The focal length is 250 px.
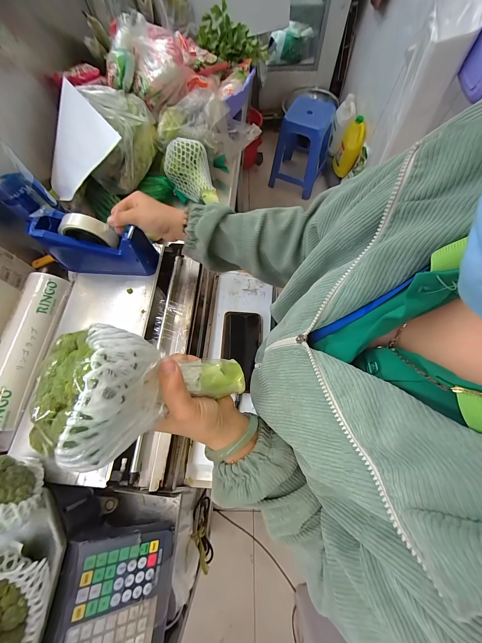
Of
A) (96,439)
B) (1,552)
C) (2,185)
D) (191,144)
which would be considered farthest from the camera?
(191,144)

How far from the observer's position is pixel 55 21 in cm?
69.6

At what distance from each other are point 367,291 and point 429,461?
0.132 metres

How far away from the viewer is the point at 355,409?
192 mm

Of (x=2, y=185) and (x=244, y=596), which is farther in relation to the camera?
(x=244, y=596)

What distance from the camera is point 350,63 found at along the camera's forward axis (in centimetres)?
160.0

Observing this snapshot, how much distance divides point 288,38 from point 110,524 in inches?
102.01

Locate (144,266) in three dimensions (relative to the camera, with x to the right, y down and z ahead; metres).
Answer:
(-0.200, -0.113, 0.506)

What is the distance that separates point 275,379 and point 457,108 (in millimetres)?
1280

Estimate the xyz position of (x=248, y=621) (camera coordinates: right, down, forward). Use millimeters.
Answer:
(32, 1236, 1014)

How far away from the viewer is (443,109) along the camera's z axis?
87.9 cm

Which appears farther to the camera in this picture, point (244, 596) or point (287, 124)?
point (287, 124)

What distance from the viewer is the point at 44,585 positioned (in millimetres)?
310

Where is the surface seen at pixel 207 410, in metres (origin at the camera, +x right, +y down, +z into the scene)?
(-0.032, 0.086, 0.237)

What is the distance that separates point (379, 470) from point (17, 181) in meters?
0.767

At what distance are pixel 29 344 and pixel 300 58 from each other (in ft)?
7.597

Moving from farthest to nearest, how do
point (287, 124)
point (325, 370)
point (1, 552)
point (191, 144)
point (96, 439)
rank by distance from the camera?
1. point (287, 124)
2. point (191, 144)
3. point (1, 552)
4. point (325, 370)
5. point (96, 439)

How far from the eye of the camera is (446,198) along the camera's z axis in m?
0.182

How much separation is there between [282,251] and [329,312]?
0.184 m

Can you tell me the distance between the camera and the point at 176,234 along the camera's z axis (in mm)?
404

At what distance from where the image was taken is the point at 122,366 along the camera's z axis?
0.613ft

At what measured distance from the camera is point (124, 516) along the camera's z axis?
0.469m
